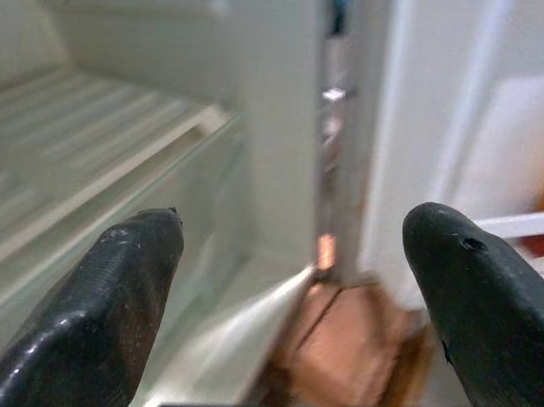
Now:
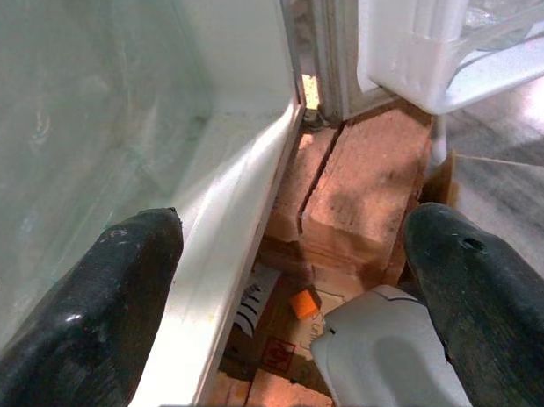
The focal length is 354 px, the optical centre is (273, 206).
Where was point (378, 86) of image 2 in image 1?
[373, 270]
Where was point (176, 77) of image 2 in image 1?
[235, 230]
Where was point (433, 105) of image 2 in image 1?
[405, 302]
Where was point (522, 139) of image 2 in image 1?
hidden
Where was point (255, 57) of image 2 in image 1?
[292, 229]
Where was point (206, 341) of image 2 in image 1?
out of view
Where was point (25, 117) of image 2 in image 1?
hidden
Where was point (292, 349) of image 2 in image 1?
out of view
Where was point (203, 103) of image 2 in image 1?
[247, 246]
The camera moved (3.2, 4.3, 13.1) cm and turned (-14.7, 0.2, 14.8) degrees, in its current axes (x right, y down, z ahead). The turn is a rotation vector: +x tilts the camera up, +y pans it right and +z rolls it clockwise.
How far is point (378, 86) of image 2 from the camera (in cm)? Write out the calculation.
Same point in image 1: (373, 270)
Lens distortion: small
Corrected for the turn = (373, 270) rotated by (14.7, -0.2, -14.8) degrees = (373, 152)
Shift in y = 152 − 86 = 66 px
Pixels from centre = 152 − 206 = -54 px
Depth = (focal length × move down − pixels from centre × move ahead) / shift = (354 × 4.3 − (-54) × 13.1) / 66 = (1522.2 − (-707.4)) / 66 = 2229.6 / 66 = 33.8 cm
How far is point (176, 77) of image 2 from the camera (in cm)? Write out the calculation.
Same point in image 1: (235, 230)
Lens distortion: small
Corrected for the turn = (235, 230) rotated by (14.7, -0.2, -14.8) degrees = (229, 149)
Shift in y = 149 − 77 = 72 px
Pixels from centre = 149 − 206 = -57 px
Depth = (focal length × move down − pixels from centre × move ahead) / shift = (354 × 4.3 − (-57) × 13.1) / 72 = (1522.2 − (-746.7)) / 72 = 2268.9 / 72 = 31.5 cm
